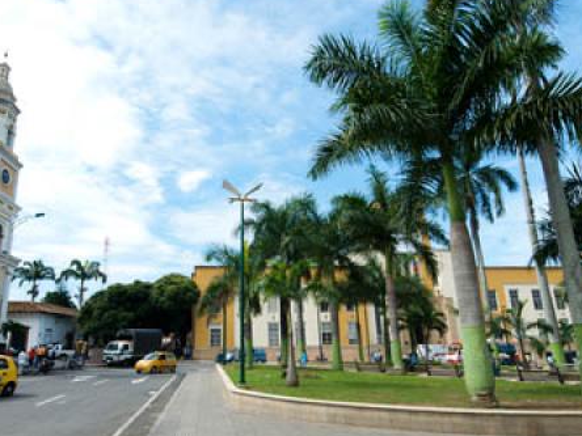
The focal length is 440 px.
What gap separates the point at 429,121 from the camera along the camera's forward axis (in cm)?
1124

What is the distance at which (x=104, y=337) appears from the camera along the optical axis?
4820 centimetres

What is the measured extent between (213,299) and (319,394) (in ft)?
83.7

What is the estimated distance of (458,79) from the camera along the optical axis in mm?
11678

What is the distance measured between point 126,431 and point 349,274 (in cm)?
1941

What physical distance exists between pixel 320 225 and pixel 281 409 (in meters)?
15.7

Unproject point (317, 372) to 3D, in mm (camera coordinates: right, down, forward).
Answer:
(1364, 8736, 24766)

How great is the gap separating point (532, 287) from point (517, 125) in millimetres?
51684

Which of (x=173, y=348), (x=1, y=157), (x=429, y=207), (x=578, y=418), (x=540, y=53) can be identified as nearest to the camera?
(x=578, y=418)

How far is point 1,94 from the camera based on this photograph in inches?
1504

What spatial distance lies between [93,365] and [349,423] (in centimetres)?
3388

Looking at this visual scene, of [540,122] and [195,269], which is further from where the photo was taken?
[195,269]

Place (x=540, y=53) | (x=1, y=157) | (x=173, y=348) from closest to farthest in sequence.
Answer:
(x=540, y=53) → (x=1, y=157) → (x=173, y=348)

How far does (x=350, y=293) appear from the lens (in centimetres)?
2893

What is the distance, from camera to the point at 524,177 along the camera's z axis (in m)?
25.9

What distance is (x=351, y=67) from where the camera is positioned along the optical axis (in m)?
11.8

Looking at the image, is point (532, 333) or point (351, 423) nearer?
point (351, 423)

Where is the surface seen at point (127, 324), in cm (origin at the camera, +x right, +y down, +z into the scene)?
(-1868, 1215, 4782)

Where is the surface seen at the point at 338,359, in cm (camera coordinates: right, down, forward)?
(271, 856, 2665)

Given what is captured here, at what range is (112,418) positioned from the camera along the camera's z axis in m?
11.1

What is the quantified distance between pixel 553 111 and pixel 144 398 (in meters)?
15.2

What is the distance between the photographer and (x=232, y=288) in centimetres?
3481
